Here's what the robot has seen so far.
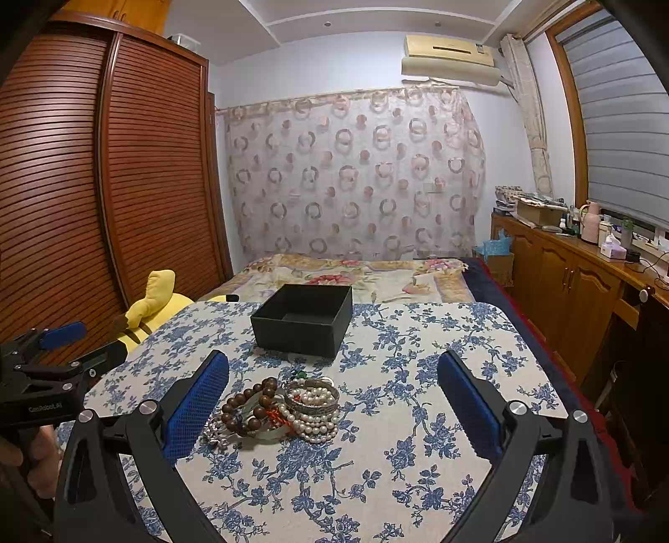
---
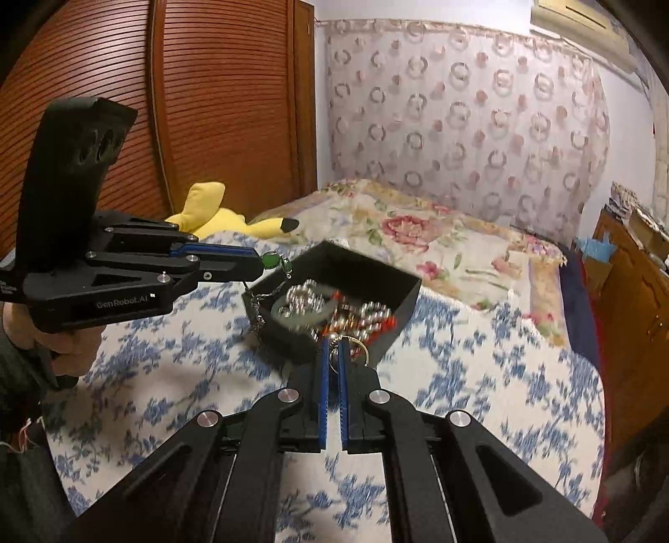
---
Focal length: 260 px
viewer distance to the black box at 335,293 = 26cm
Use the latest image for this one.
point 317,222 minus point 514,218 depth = -55cm
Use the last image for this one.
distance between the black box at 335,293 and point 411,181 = 194cm
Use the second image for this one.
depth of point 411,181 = 190cm
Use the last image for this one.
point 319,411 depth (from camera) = 8cm
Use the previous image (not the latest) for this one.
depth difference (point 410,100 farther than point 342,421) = 146cm
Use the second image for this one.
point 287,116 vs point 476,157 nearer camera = point 287,116
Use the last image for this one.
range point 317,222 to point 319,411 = 99cm
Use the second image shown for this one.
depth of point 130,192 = 63cm
